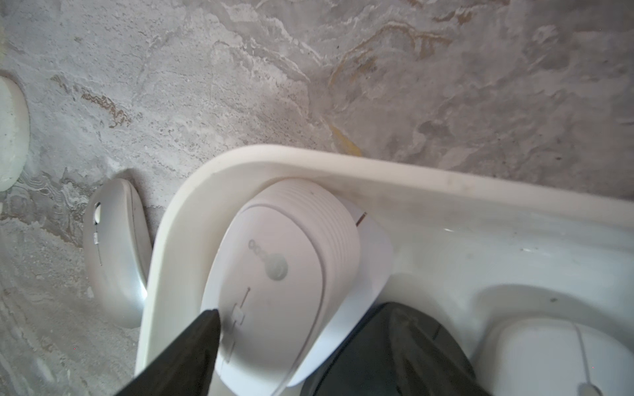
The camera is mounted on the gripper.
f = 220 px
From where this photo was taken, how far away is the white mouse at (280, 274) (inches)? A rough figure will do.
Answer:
3 inches.
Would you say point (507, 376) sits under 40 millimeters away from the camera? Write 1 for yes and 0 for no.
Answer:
0
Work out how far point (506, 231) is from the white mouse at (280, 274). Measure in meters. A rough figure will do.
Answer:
0.11 meters.
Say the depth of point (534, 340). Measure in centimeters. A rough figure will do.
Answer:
9 centimeters.
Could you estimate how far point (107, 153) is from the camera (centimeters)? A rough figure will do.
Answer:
20 centimeters.
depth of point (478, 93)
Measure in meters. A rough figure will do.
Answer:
0.11 meters.
